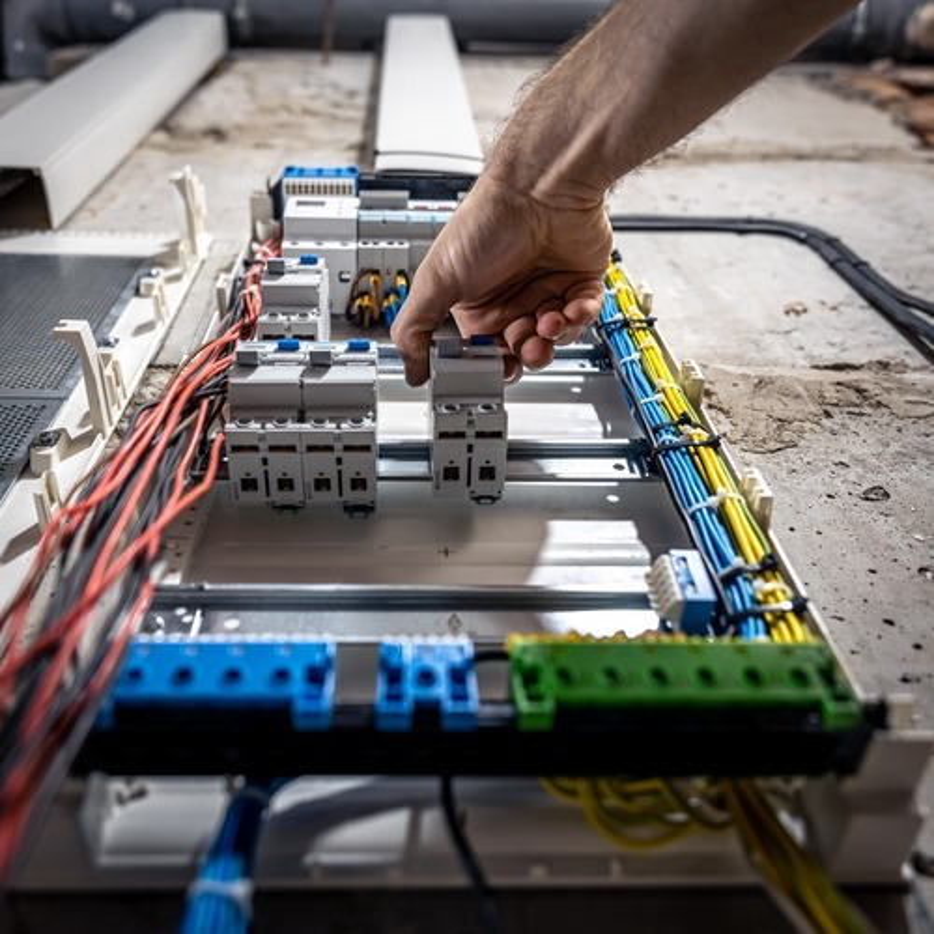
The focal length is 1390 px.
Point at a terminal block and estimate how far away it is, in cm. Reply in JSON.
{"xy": [679, 680], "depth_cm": 44.3}
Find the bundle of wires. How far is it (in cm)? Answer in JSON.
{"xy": [699, 477], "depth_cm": 57.0}
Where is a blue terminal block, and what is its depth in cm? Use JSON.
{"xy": [226, 679], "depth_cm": 43.9}
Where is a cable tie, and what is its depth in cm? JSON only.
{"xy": [764, 611], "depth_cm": 49.3}
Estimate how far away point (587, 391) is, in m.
0.699
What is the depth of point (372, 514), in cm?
58.6
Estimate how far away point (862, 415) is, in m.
0.721
